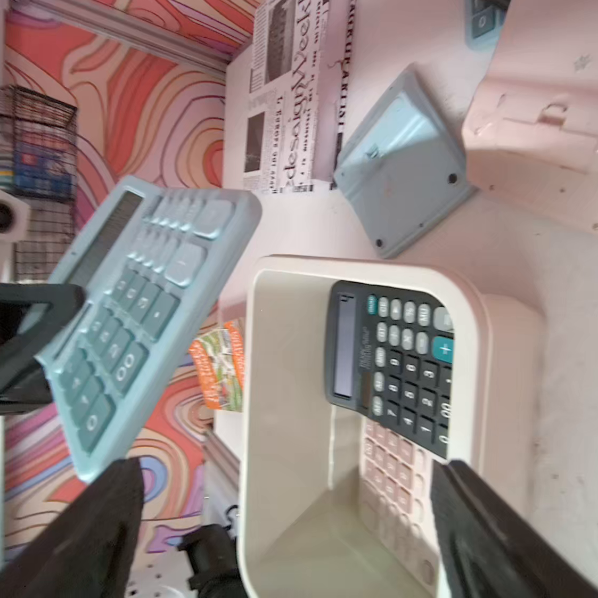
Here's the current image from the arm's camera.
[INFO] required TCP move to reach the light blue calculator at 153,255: left by 0.073 metres, up by 0.016 metres, forward by 0.105 metres
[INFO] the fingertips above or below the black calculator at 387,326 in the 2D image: below
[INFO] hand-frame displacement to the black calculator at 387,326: right by 0.083 metres, down by 0.094 metres, forward by 0.212 metres
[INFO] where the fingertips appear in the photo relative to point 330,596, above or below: above
